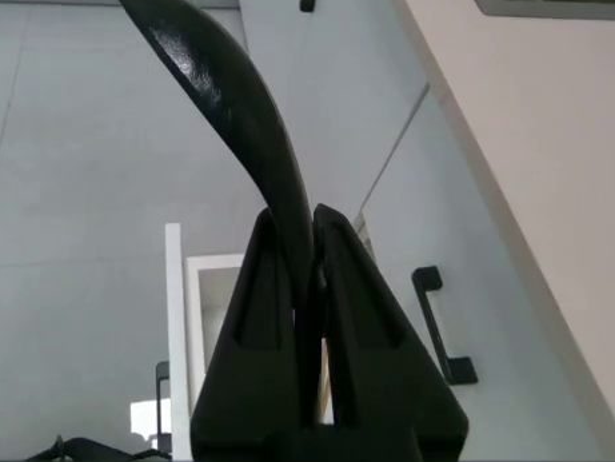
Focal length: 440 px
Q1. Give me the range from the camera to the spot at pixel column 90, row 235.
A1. 1.19 m.

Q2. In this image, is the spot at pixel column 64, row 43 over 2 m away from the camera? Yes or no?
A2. No.

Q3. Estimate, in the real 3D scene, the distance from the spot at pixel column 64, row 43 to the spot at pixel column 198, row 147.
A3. 0.71 m.

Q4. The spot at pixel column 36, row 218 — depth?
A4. 1.23 m.

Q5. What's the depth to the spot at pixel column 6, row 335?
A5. 1.08 m.

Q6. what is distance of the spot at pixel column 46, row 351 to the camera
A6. 1.07 m.

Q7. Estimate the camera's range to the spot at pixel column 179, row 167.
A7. 1.31 m.

